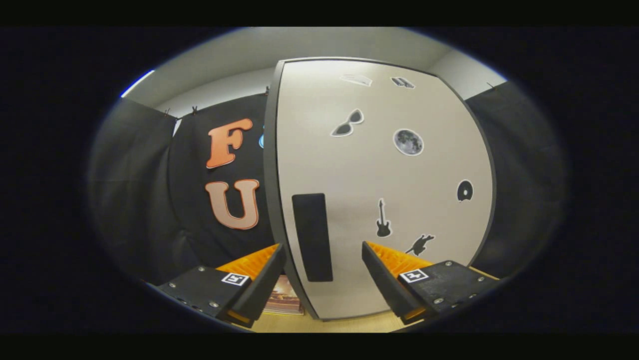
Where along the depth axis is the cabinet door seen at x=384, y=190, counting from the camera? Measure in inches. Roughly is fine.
7 in
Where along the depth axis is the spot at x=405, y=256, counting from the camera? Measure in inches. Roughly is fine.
4 in
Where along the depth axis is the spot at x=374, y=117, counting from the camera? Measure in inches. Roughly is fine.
6 in
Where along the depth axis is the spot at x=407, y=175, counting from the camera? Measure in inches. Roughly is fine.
7 in
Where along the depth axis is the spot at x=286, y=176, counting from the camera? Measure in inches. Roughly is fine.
7 in
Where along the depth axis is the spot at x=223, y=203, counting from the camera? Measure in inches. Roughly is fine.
27 in
